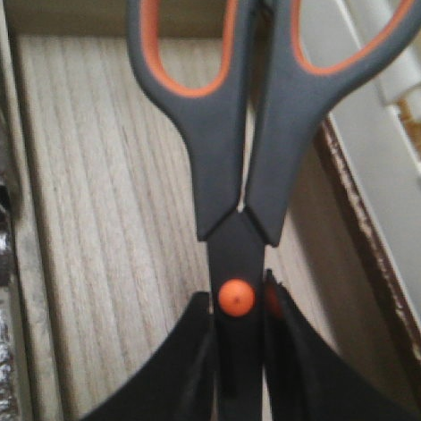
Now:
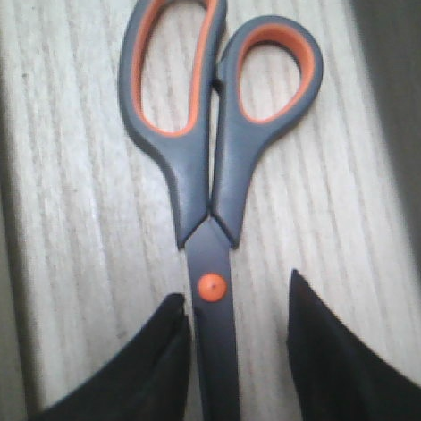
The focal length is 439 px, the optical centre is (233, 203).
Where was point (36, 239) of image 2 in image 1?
[65, 292]
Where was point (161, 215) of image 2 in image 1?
[146, 273]
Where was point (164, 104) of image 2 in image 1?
[145, 200]
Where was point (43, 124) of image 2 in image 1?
[67, 218]
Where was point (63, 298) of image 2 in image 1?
[84, 332]
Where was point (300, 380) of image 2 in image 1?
on the gripper
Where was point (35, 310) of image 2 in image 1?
[66, 340]
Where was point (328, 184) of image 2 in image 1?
hidden
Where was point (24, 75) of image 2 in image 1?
[54, 187]
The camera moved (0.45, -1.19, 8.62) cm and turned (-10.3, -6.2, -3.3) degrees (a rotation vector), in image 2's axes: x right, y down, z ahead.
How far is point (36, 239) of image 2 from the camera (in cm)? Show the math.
In image 1: (65, 292)
Lens distortion: small
Corrected for the turn = (65, 292) rotated by (10.3, 6.2, 3.3) degrees = (118, 202)
Disparity in x = 118 - 36 = 82 px
Pixels from centre = 118 - 233 = -115 px
Depth = (focal length * move right - pixels from centre * move ahead) / disparity = (439 * 0.45 - (-115) * 8.62) / 82 = (197.55 - (-991.3)) / 82 = 1188.85 / 82 = 14.5 cm
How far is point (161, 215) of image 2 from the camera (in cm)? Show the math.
In image 1: (146, 273)
Lens distortion: small
Corrected for the turn = (146, 273) rotated by (10.3, 6.2, 3.3) degrees = (194, 189)
Disparity in x = 194 - 161 = 33 px
Pixels from centre = 194 - 233 = -39 px
Depth = (focal length * move right - pixels from centre * move ahead) / disparity = (439 * 0.45 - (-39) * 8.62) / 33 = (197.55 - (-336.18)) / 33 = 533.73 / 33 = 16.2 cm
